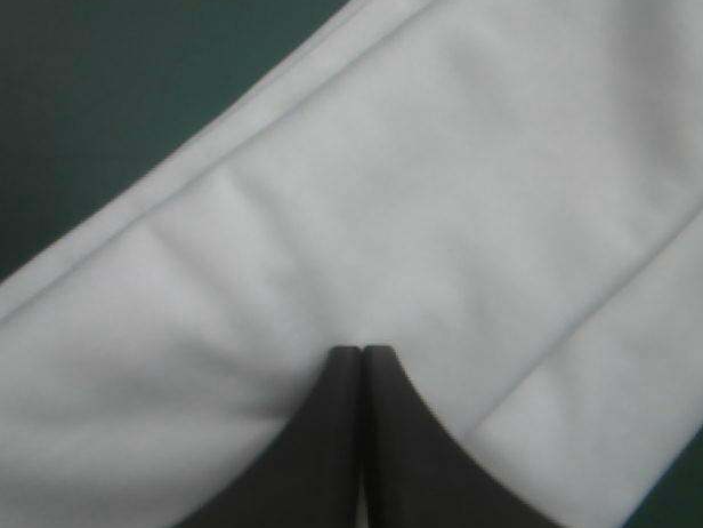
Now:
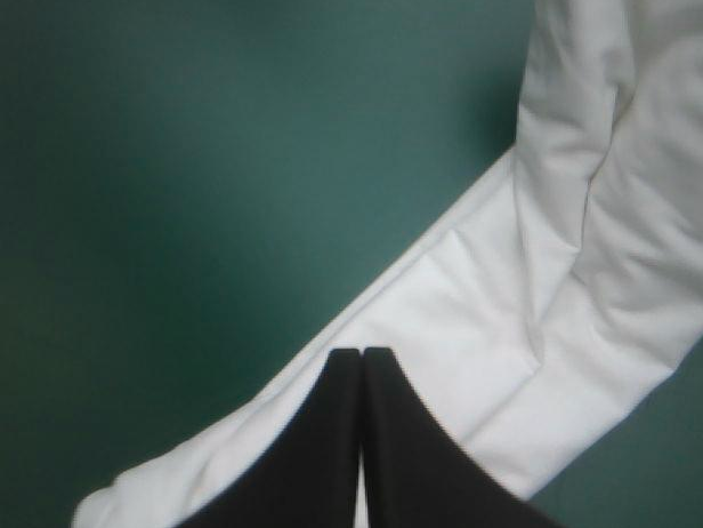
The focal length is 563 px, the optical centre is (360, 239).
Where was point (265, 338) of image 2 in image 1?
out of view
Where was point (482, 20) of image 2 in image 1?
out of view
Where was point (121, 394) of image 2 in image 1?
out of view
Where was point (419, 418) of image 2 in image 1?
on the gripper
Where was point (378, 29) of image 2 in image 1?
out of view
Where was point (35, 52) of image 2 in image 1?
out of view
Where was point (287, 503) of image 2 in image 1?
on the gripper
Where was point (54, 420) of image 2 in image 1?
out of view
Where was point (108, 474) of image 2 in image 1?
out of view
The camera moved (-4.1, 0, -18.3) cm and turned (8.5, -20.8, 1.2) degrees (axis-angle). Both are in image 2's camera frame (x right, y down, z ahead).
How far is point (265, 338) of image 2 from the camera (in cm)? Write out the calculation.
Same point in image 1: out of view, so can't triangulate
Estimated depth ≈ 30.7 cm
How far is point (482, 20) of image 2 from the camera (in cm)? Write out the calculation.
Same point in image 1: out of view, so can't triangulate
Estimated depth ≈ 33.3 cm
